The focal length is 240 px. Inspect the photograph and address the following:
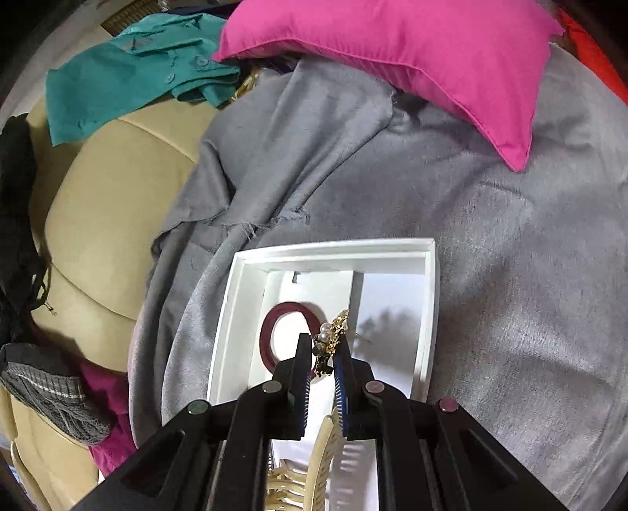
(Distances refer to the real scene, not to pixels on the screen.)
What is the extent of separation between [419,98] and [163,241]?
0.364 m

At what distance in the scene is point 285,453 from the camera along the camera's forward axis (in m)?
0.140

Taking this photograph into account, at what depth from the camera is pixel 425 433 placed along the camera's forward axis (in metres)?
0.065

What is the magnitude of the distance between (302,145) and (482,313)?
0.231m

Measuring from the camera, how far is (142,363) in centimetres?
22.4

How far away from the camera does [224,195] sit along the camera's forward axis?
265mm

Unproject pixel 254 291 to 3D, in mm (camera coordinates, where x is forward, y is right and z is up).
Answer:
(177, -47, -10)

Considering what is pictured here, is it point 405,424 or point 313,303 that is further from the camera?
point 313,303

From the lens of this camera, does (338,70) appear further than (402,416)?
Yes

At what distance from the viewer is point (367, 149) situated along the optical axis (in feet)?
0.705

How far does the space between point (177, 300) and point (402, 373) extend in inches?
10.11

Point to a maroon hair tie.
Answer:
(266, 333)

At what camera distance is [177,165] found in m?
0.278

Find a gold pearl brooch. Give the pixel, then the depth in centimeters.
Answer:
[333, 339], 12.6 centimeters

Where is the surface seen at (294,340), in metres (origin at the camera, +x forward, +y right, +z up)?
(0.157, -0.015, -0.042)

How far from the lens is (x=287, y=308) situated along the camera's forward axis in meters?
0.161

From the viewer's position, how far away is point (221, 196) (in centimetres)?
26.7

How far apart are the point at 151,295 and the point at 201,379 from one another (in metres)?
0.130

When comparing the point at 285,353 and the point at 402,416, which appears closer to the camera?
the point at 402,416
